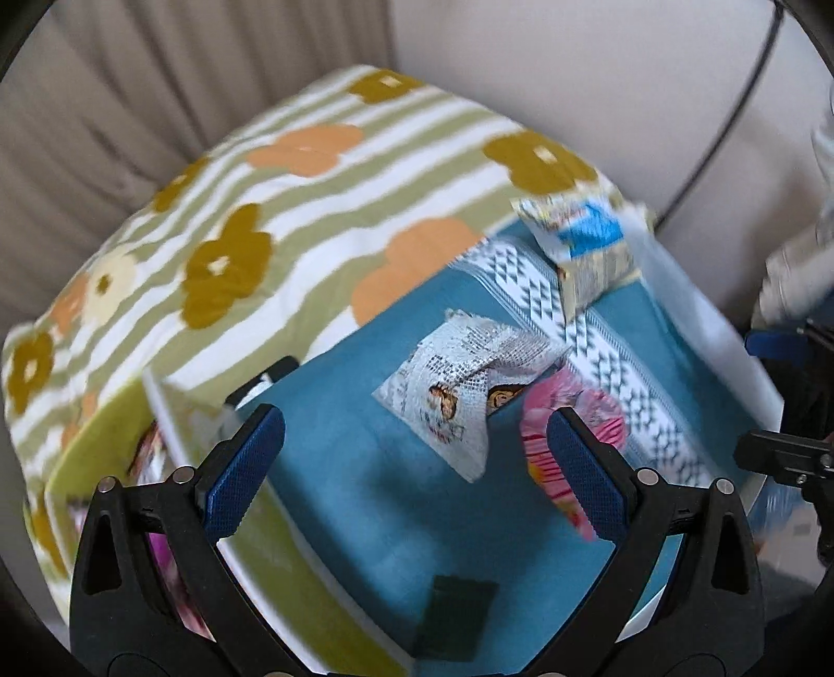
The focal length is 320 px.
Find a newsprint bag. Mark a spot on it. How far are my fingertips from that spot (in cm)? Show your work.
Where the fingertips would meet: pixel (417, 405), depth ≈ 13.1 cm
Newsprint bag: pixel (459, 391), depth ≈ 19.9 cm
Ahead = object depth − fingertip depth = 19.9 − 13.1 = 6.8 cm
Right of the fingertips ≈ 2.6 cm
Down from the fingertips ≈ 0.9 cm
Total distance = √(ahead² + right² + down²) = √(6.8² + 2.6² + 0.9²) = 7.3 cm
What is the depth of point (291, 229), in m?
0.558
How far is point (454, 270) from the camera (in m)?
0.348
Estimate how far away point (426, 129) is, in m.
0.723
